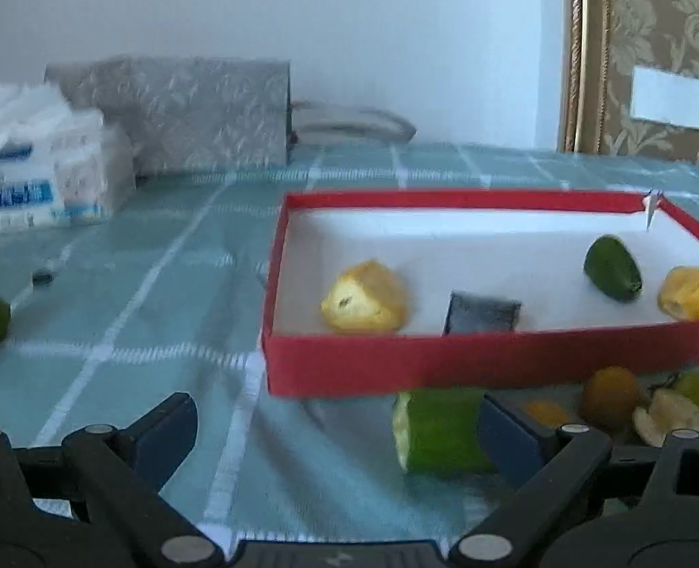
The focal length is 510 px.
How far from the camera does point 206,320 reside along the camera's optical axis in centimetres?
27.3

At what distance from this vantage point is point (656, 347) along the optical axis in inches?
8.52

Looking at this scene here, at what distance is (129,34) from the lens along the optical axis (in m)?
0.73

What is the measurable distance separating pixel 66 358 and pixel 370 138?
524 mm

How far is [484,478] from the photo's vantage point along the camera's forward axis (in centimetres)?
17.5

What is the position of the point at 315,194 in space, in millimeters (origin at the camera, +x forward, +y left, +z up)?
(366, 24, 65)

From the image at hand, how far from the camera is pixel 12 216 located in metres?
0.40

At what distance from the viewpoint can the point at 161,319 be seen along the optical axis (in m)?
0.27

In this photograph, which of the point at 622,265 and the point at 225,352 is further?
the point at 622,265

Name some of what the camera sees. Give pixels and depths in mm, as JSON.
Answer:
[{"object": "tissue pack", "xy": [52, 173], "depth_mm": 387}, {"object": "grey bag", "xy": [181, 112], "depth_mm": 504}, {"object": "red box", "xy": [519, 356], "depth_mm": 211}, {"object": "yellow chunk", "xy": [367, 298], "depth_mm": 245}]

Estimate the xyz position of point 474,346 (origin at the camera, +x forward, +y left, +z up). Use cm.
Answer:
(20.6, -5.2, -2.6)

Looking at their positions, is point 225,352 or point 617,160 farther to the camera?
point 617,160

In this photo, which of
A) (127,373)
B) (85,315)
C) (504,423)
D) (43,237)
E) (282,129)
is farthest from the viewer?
(282,129)

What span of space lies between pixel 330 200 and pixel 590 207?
21.4 centimetres

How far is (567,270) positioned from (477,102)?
562mm

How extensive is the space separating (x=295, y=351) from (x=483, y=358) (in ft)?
0.26

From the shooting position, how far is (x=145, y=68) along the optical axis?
1.599 feet

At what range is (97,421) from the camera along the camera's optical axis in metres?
0.20
